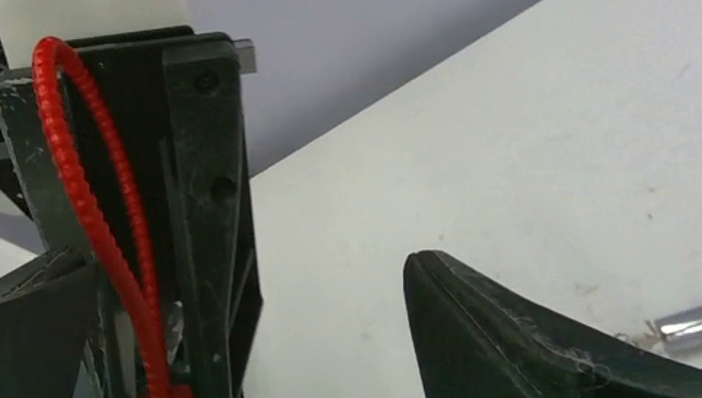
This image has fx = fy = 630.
<question>Judging from the image, how far is the point at (688, 180) from the point at (688, 6), in inches?</question>
<answer>8.2</answer>
<question>I want to know how far the point at (347, 321) is from the camera. Report lengths in inches.</question>
<answer>24.5</answer>
<question>Does the point at (547, 89) fall at a range of less than 50 inches from the camera? (Y/N)</question>
<answer>Y.</answer>
<question>I'm wondering how far the point at (547, 89) is from the point at (570, 292). Report lengths in inches.</question>
<answer>9.2</answer>
